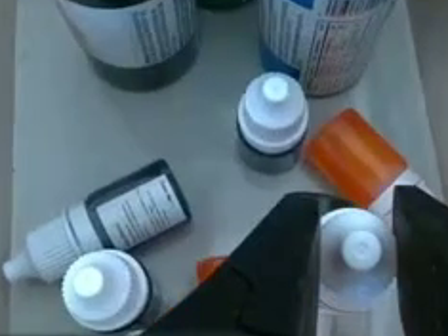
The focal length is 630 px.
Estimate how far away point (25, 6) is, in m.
0.192
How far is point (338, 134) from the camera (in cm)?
17.2
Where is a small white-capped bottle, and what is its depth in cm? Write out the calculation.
Location: (111, 304)
Opposite edges: (64, 298), (151, 285)
Size in the image = sqrt((151 - 64)**2 + (298 - 285)**2) = 88 px
True size ~ 1.8 cm
Distance from the camera = focal length * true size / size in the image = 630 * 1.8 / 88 = 12.9 cm
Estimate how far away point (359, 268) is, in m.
0.100
